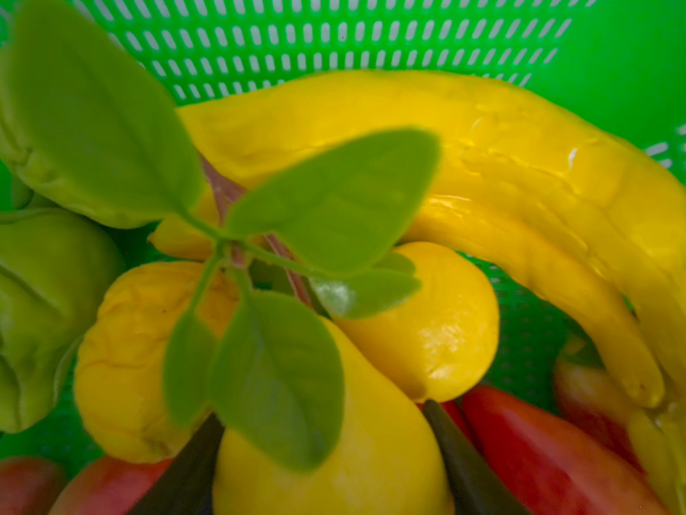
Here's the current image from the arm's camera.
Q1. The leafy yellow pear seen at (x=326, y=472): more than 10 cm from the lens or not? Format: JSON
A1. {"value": false}

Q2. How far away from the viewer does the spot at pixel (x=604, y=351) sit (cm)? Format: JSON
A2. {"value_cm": 10.5}

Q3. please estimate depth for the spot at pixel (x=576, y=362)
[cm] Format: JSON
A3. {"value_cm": 12.2}

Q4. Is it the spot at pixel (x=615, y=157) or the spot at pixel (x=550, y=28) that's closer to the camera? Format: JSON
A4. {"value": "spot at pixel (x=615, y=157)"}

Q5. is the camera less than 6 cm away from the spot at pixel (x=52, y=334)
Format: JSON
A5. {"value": false}

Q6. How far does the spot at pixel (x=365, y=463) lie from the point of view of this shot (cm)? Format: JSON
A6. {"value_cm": 6.1}

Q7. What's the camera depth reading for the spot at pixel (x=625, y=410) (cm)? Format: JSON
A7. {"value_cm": 10.3}

